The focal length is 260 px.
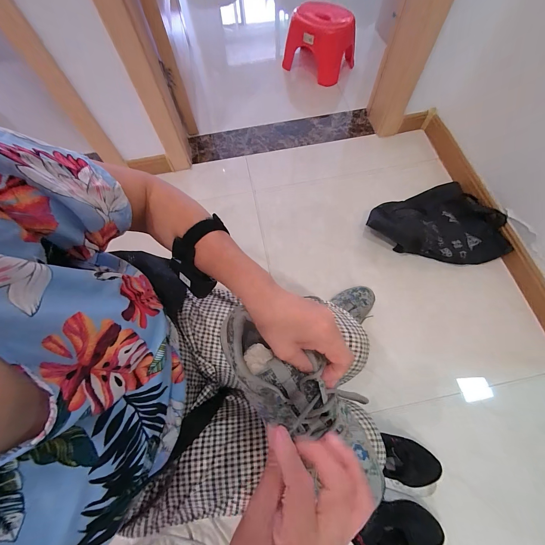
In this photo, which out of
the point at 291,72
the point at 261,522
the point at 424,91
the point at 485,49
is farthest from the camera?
the point at 291,72

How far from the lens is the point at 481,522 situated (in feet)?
2.149

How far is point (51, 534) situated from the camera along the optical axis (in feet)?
0.683

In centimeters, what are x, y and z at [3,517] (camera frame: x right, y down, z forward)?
(-19.1, 17.4, 18.7)

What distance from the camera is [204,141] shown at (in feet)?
3.734

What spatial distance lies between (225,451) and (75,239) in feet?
1.061

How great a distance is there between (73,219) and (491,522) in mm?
1082

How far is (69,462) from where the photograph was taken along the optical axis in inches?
8.90

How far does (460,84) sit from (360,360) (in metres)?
1.121

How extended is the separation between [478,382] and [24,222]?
97.2 centimetres

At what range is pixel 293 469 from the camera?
19.9cm

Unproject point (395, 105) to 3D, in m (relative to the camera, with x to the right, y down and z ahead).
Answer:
(0.500, -0.681, 1.076)

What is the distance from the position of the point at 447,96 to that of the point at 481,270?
67.3cm

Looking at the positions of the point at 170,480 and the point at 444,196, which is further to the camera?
the point at 444,196

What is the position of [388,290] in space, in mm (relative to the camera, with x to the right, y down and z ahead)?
(383, 59, 872)

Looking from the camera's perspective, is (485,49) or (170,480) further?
(485,49)

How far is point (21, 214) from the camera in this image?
215mm

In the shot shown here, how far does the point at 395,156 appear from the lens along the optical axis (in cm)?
105.5

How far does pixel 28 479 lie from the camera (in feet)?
0.669

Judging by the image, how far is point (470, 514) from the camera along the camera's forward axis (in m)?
0.663

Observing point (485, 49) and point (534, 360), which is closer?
point (534, 360)

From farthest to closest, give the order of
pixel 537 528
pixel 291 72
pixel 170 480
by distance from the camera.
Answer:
pixel 291 72, pixel 537 528, pixel 170 480

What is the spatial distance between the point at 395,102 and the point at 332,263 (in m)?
0.735
